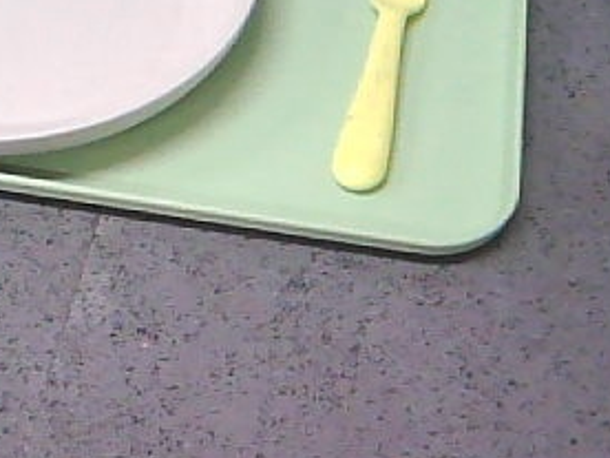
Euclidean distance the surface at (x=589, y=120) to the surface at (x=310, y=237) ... 0.137 m.
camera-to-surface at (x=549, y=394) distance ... 0.398 m.
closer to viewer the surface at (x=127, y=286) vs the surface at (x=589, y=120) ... The surface at (x=127, y=286).
